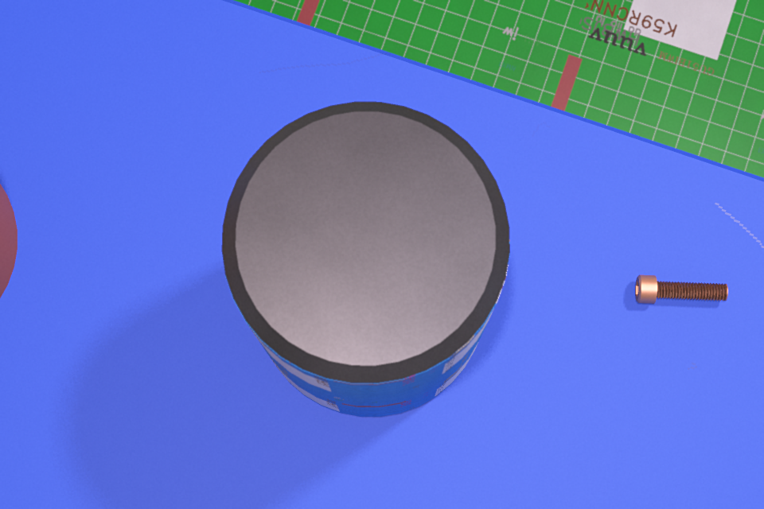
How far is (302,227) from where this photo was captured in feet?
1.15

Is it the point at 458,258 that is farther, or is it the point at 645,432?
the point at 645,432

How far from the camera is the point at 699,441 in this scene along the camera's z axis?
449 millimetres

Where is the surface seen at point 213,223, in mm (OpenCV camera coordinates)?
(-56, -10, 464)

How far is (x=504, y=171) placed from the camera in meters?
0.47

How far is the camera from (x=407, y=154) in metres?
0.35

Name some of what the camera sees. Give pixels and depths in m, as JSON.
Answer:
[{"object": "can", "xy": [367, 254], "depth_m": 0.349}]

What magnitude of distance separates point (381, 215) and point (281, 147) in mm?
31

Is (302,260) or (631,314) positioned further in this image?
(631,314)

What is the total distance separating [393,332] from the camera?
1.132 ft

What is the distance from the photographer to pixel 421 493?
0.45 metres

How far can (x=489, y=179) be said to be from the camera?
35.5cm

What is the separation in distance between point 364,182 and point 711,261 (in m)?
0.16

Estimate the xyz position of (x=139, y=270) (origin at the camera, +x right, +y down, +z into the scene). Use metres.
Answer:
(-0.081, 0.005, 0.461)

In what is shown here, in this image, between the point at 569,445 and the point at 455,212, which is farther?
the point at 569,445

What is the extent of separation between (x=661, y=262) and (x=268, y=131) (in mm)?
139

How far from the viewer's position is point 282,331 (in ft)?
1.13
